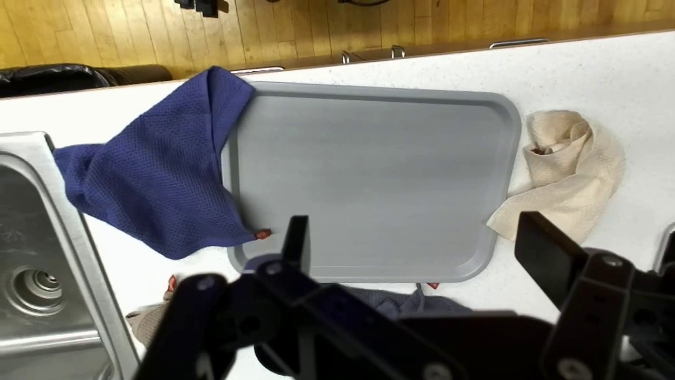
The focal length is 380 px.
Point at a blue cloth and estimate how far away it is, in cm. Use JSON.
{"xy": [144, 180], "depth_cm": 51.2}
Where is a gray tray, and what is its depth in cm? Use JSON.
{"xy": [378, 160], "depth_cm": 55.5}
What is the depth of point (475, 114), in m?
0.539
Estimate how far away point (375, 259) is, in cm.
61.7
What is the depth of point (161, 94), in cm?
50.3
